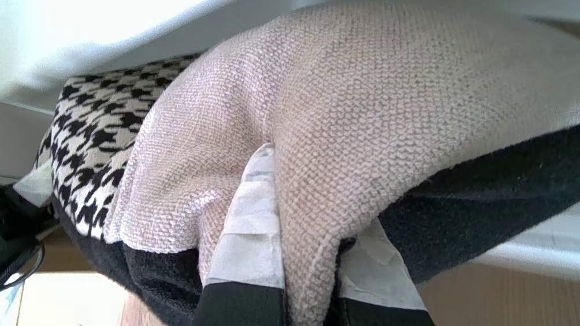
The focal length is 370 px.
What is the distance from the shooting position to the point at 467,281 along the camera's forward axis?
1.743 feet

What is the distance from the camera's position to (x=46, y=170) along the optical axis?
28.3 cm

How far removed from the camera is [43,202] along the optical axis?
0.279 m

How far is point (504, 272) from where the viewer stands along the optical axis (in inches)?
19.87

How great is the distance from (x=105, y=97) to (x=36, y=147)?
262 mm

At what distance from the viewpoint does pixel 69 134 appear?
0.250m

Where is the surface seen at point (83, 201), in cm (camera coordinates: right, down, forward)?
(-12.0, 2.2, 20.7)

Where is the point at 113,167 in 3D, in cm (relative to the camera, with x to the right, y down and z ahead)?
(-10.2, 0.3, 20.7)

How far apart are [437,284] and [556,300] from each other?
0.139m

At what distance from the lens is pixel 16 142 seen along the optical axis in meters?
0.426

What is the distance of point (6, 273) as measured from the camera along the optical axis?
0.966ft

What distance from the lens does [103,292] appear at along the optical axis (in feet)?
4.174

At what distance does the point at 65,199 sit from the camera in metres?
0.224

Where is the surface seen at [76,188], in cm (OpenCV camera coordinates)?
(-13.1, 1.5, 21.8)

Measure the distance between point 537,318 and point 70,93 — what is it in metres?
0.571
